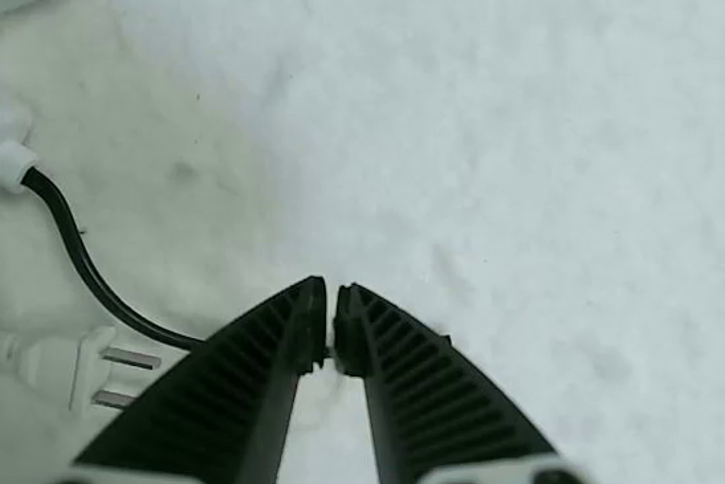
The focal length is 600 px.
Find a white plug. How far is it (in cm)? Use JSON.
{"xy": [69, 370], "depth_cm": 15.5}
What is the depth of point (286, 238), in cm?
15.9
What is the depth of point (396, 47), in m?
0.152
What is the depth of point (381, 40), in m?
0.151
